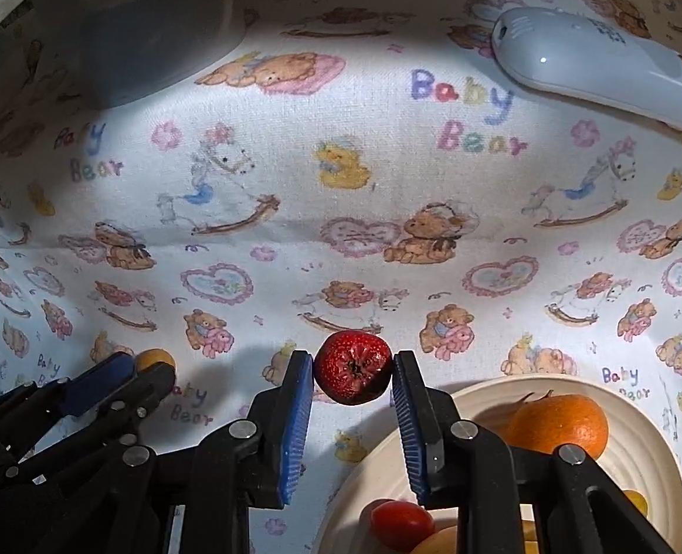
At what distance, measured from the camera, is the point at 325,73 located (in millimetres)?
90

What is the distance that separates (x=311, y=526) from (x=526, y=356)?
0.481 ft

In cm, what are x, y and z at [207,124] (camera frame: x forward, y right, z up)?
(9.6, -4.0, 4.5)

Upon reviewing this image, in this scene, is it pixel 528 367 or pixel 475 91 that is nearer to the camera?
pixel 475 91

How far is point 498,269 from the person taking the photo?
5.83 inches

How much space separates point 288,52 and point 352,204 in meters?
0.056

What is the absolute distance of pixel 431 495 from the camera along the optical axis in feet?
0.209

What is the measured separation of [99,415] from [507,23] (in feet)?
0.708

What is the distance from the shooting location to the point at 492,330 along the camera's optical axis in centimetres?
18.2

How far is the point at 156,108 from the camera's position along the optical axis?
0.312 feet

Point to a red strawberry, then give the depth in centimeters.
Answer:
[352, 369], 11.7 centimeters

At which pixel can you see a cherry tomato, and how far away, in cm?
(402, 517), 12.5 cm

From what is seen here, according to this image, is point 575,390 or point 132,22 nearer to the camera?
point 132,22

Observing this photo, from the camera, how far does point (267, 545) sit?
138mm

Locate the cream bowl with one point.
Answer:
(669, 464)

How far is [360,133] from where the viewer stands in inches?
3.80

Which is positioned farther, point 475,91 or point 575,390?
point 575,390

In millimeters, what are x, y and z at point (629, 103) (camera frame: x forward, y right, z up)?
(71, 85, 51)

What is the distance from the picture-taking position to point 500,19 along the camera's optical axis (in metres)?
0.085

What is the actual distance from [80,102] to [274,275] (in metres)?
0.112
